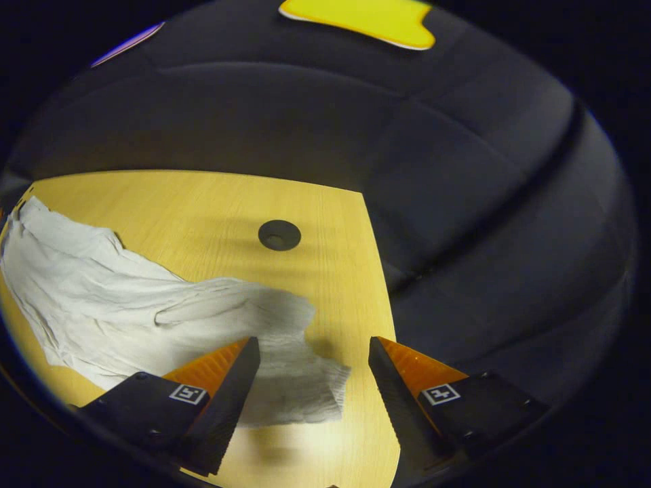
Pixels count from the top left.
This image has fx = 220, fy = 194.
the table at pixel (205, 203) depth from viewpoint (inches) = 11.0
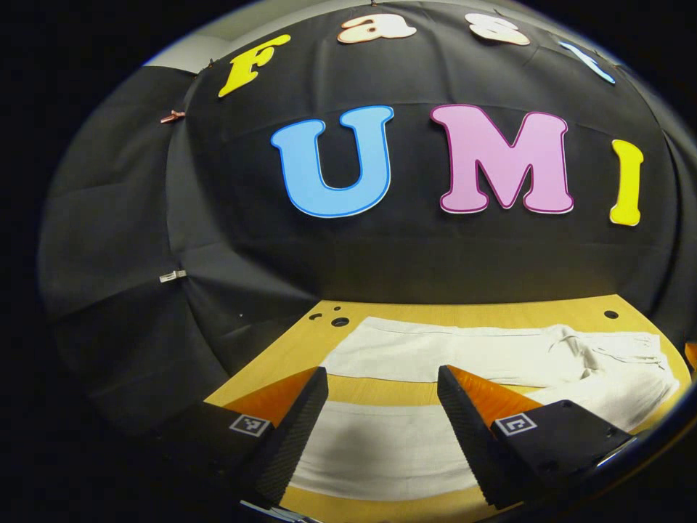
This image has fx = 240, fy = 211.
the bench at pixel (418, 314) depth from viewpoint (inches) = 25.0
